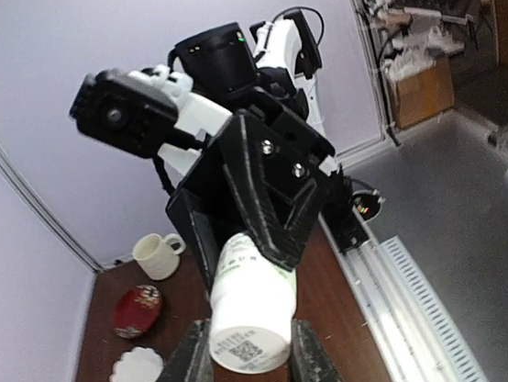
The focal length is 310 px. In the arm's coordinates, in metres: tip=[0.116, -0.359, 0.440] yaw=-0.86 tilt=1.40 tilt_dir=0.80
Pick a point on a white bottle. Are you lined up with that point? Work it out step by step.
White bottle: pixel (253, 299)
Going straight down, the gripper lands at: (250, 336)
Error right in the image ≈ 0.010 m
Error up in the image ≈ 0.003 m
Image right, in the arm's axes = (cos(yaw), sin(yaw)) = (cos(-0.86), sin(-0.86)) = (0.652, -0.758)
Image up, in the arm's axes = (-sin(yaw), cos(yaw)) = (0.758, 0.652)
Move = error right × image right + error up × image up = 0.010 × (0.652, -0.758) + 0.003 × (0.758, 0.652) = (0.009, -0.006) m
Goal = tip + move = (0.116, -0.359) + (0.009, -0.006) = (0.125, -0.365) m
Length of the move = √(0.009² + (-0.006)²) = 0.011 m
Lined up (within 0.02 m)? 0.011 < 0.02, so yes
